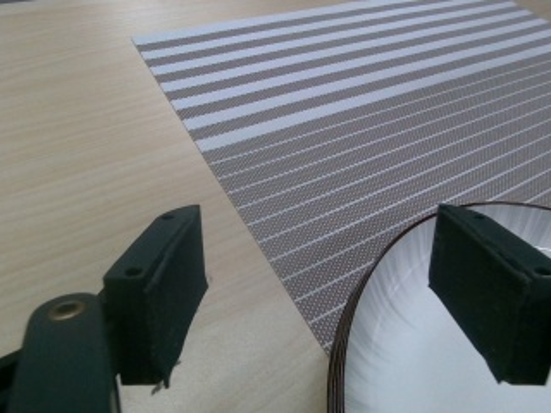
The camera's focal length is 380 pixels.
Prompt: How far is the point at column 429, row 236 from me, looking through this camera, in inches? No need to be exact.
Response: 7 inches

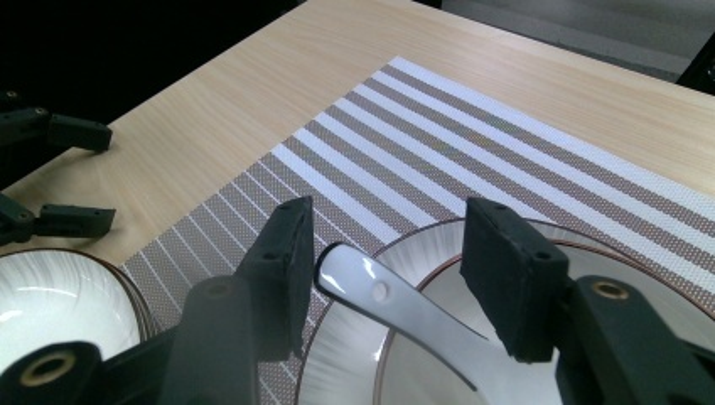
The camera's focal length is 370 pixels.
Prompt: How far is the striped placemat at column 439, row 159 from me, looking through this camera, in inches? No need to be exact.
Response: 10 inches

